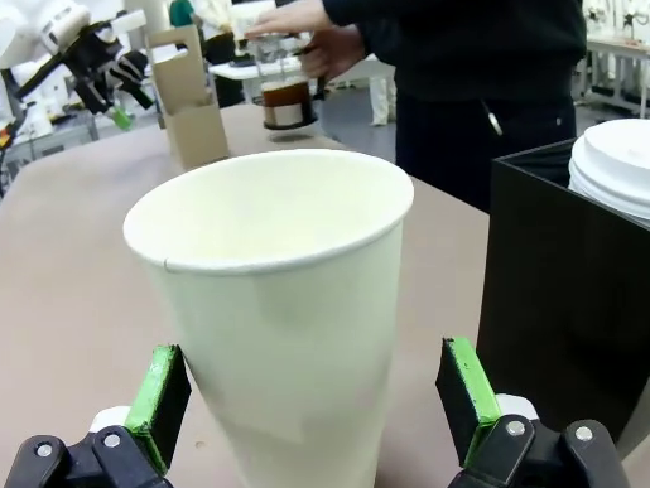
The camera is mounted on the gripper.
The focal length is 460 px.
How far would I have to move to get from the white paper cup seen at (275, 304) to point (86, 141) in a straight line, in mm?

2357 millimeters

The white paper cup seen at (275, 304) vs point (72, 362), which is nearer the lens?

The white paper cup seen at (275, 304)

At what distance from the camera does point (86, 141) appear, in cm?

207.1 centimeters

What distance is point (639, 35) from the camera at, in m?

3.645 meters

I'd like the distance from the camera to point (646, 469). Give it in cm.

18.8 centimeters

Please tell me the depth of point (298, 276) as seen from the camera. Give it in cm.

10.5 centimeters

